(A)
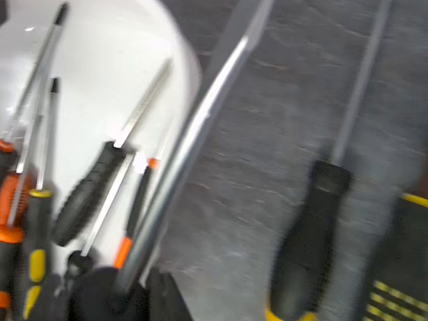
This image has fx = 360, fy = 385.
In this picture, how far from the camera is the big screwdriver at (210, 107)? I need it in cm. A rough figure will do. 7cm
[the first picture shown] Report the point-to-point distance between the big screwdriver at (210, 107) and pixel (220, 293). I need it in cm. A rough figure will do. 19cm
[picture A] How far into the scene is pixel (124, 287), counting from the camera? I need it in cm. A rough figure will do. 8cm
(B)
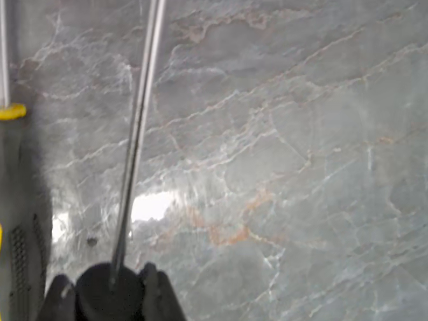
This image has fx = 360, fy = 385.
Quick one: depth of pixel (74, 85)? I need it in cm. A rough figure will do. 12cm
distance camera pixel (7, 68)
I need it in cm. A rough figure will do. 11cm
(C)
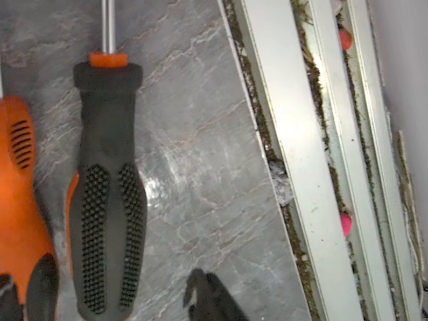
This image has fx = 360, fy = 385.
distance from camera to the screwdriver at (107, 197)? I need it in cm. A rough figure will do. 12cm
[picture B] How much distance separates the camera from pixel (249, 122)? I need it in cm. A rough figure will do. 15cm
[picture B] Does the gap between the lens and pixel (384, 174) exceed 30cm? no
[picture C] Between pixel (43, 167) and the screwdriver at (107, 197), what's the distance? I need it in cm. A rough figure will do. 4cm
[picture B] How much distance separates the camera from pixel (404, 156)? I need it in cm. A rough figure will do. 18cm
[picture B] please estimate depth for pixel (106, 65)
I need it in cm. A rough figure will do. 12cm
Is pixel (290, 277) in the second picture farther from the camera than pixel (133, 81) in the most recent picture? yes
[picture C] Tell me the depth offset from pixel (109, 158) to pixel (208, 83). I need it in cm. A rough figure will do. 3cm
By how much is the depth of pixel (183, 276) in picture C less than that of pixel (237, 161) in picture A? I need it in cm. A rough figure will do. 6cm
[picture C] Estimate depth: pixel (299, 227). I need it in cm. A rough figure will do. 23cm
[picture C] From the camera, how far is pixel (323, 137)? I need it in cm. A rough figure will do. 22cm
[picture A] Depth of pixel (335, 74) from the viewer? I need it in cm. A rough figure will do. 24cm
